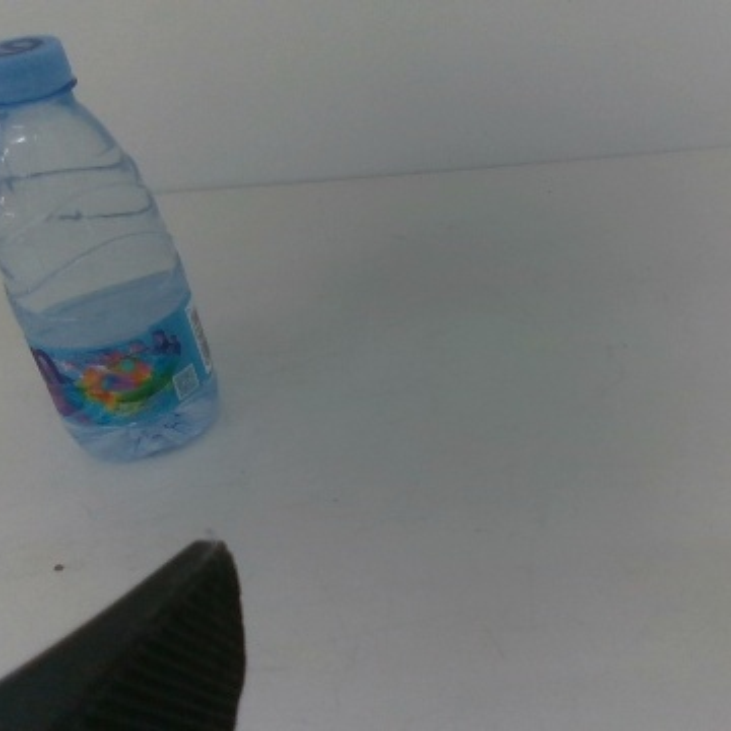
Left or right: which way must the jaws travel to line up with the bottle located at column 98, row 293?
Left.
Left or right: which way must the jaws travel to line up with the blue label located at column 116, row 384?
Left.
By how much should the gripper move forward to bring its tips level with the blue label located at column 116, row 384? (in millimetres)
Around 229 millimetres.
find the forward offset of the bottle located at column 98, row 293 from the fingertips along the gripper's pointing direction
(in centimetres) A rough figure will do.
Around 23 centimetres.
